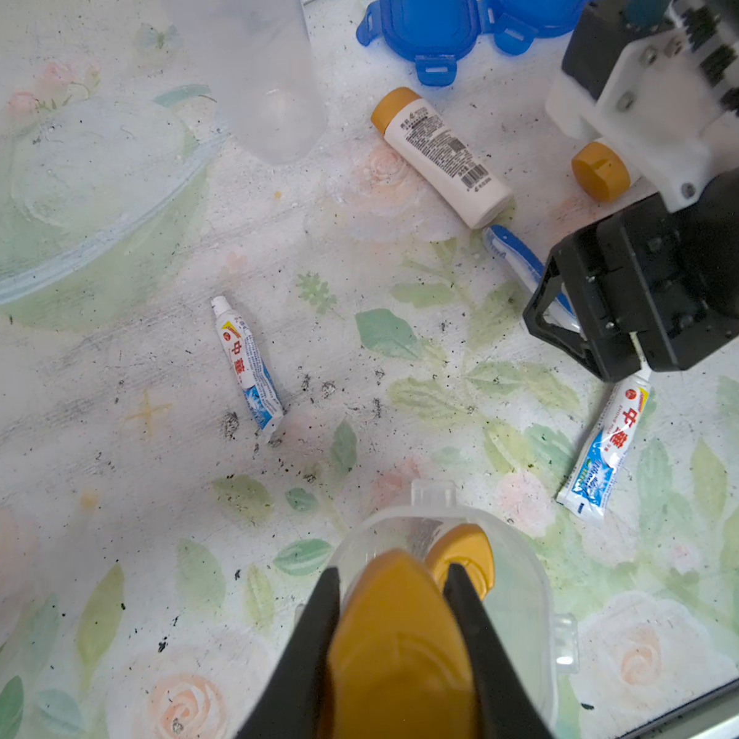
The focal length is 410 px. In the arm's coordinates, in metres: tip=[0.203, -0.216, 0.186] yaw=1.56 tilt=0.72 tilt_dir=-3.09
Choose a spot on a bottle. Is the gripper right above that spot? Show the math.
Bottle: pixel (397, 645)
Going straight down, the gripper lands at: (397, 592)
Gap right in the picture ~ 0.001 m
Gap up in the picture ~ 0.000 m
Picture right, in the arm's axes = (cos(yaw), sin(yaw)) = (cos(1.56), sin(1.56)) = (0.011, 1.000)
Picture up, in the arm's axes = (-sin(yaw), cos(yaw)) = (-1.000, 0.011)
Move = gap right * picture right + gap up * picture up = 0.001 * (0.011, 1.000) + 0.000 * (-1.000, 0.011) = (0.000, 0.001) m
Goal = tip + move = (0.203, -0.216) + (0.000, 0.001) = (0.203, -0.215) m
Distance to move = sqrt(0.000**2 + 0.001**2) = 0.001 m
Lined up (within 0.02 m)? 0.001 < 0.02, so yes
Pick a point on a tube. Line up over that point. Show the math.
Tube: pixel (246, 364)
Going straight down, the gripper lands at: (397, 592)
Gap right in the picture ~ -0.108 m
Gap up in the picture ~ 0.089 m
Picture right, in the arm's axes = (cos(yaw), sin(yaw)) = (cos(1.56), sin(1.56)) = (0.011, 1.000)
Picture up, in the arm's axes = (-sin(yaw), cos(yaw)) = (-1.000, 0.011)
Move = gap right * picture right + gap up * picture up = -0.108 * (0.011, 1.000) + 0.089 * (-1.000, 0.011) = (-0.090, -0.107) m
Goal = tip + move = (0.203, -0.216) + (-0.090, -0.107) = (0.113, -0.323) m
Distance to move = sqrt((-0.090)**2 + (-0.107)**2) = 0.140 m
Lined up before the move (within 0.02 m)? 0.140 >= 0.02, so no
